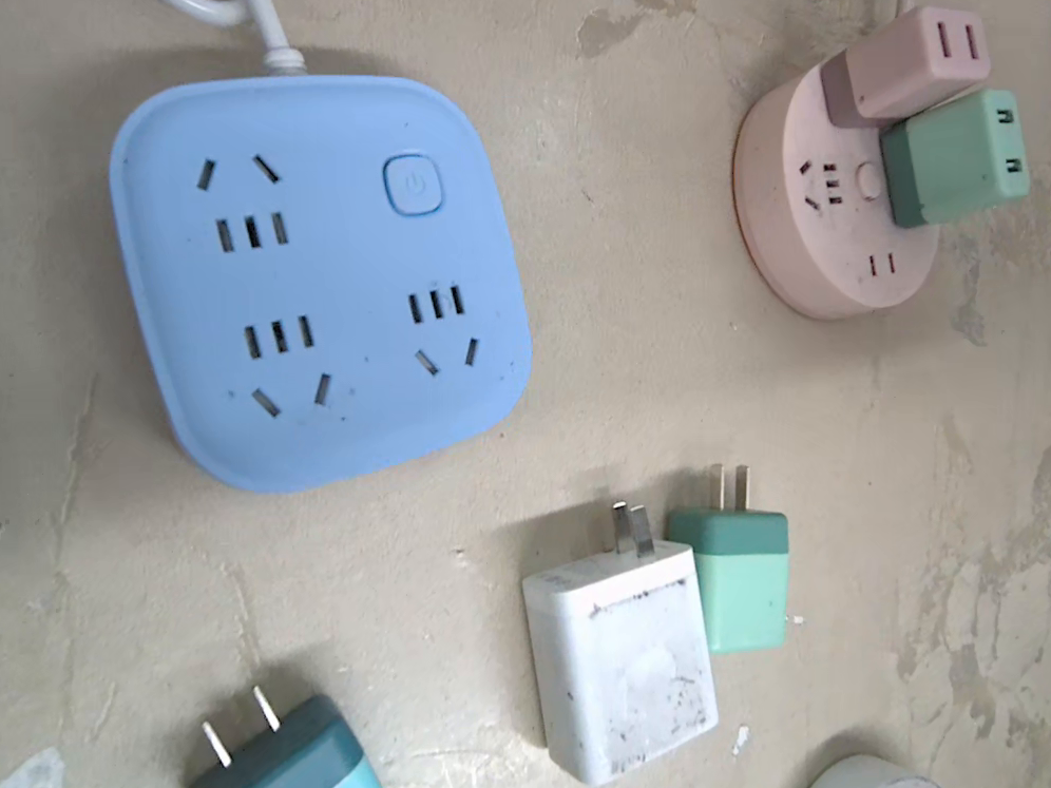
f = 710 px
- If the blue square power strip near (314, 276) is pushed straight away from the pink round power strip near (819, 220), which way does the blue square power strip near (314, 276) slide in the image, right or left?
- Left
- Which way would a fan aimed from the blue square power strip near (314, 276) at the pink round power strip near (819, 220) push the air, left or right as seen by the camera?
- Right
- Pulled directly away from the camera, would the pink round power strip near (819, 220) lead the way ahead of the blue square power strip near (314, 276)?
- Yes
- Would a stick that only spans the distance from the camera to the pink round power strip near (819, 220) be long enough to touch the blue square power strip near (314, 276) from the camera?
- Yes
